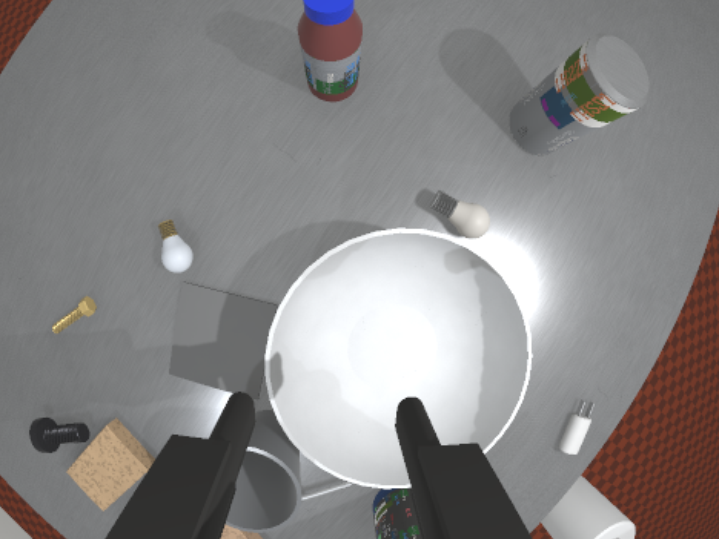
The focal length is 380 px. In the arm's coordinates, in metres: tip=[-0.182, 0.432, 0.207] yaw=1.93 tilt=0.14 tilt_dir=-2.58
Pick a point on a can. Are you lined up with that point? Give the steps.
Can: at (581, 95)
Going straight down, the gripper lands at: (332, 347)
Gap right in the image ≈ 0.153 m
Gap up in the image ≈ 0.179 m
Image right, in the arm's axes = (cos(yaw), sin(yaw)) = (cos(1.93), sin(1.93)) = (-0.352, 0.936)
Image up, in the arm's axes = (-sin(yaw), cos(yaw)) = (-0.936, -0.352)
Move = gap right · image right + gap up · image up = 0.153 · (-0.352, 0.936) + 0.179 · (-0.936, -0.352) = (-0.221, 0.080) m
New position = tip + move = (-0.182, 0.432) + (-0.221, 0.080) = (-0.403, 0.512) m
Distance to move = √((-0.221)² + 0.080²) = 0.235 m
Lined up (within 0.02 m)? 0.235 ≥ 0.02, so no
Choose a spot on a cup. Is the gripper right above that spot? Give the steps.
Cup: at (266, 479)
Going straight down, the gripper lands at: (332, 347)
Gap right in the image ≈ -0.050 m
Gap up in the image ≈ -0.110 m
Image right, in the arm's axes = (cos(yaw), sin(yaw)) = (cos(1.93), sin(1.93)) = (-0.352, 0.936)
Image up, in the arm's axes = (-sin(yaw), cos(yaw)) = (-0.936, -0.352)
Move = gap right · image right + gap up · image up = -0.050 · (-0.352, 0.936) + (-0.110) · (-0.936, -0.352) = (0.121, -0.008) m
New position = tip + move = (-0.182, 0.432) + (0.121, -0.008) = (-0.061, 0.424) m
Distance to move = √(0.121² + (-0.008)²) = 0.121 m
Lined up (within 0.02 m)? 0.121 ≥ 0.02, so no
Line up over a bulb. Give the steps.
Bulb: at (463, 215)
Going straight down, the gripper lands at: (332, 347)
Gap right in the image ≈ 0.095 m
Gap up in the image ≈ 0.106 m
Image right, in the arm's axes = (cos(yaw), sin(yaw)) = (cos(1.93), sin(1.93)) = (-0.352, 0.936)
Image up, in the arm's axes = (-sin(yaw), cos(yaw)) = (-0.936, -0.352)
Move = gap right · image right + gap up · image up = 0.095 · (-0.352, 0.936) + 0.106 · (-0.936, -0.352) = (-0.133, 0.052) m
New position = tip + move = (-0.182, 0.432) + (-0.133, 0.052) = (-0.315, 0.484) m
Distance to move = √((-0.133)² + 0.052²) = 0.143 m
Lined up before moving (within 0.02 m)? 0.143 ≥ 0.02, so no
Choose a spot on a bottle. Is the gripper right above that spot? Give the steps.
Bottle: at (398, 535)
Going straight down, the gripper lands at: (332, 347)
Gap right in the image ≈ 0.055 m
Gap up in the image ≈ -0.131 m
Image right, in the arm's axes = (cos(yaw), sin(yaw)) = (cos(1.93), sin(1.93)) = (-0.352, 0.936)
Image up, in the arm's axes = (-sin(yaw), cos(yaw)) = (-0.936, -0.352)
Move = gap right · image right + gap up · image up = 0.055 · (-0.352, 0.936) + (-0.131) · (-0.936, -0.352) = (0.103, 0.098) m
New position = tip + move = (-0.182, 0.432) + (0.103, 0.098) = (-0.079, 0.530) m
Distance to move = √(0.103² + 0.098²) = 0.142 m
Lined up (within 0.02 m)? 0.142 ≥ 0.02, so no
